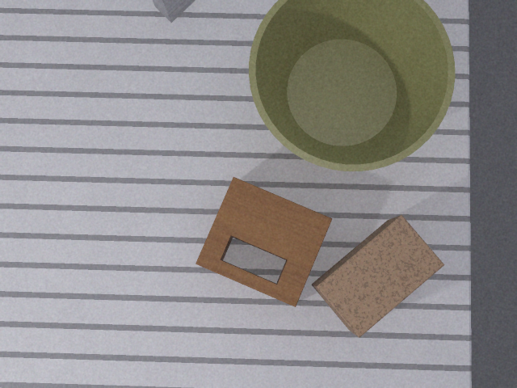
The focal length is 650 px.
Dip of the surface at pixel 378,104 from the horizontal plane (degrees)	0 degrees
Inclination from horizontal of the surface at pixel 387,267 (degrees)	0 degrees
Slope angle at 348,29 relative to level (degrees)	66 degrees
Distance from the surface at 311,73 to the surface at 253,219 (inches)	5 in
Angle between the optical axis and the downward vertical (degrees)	6 degrees
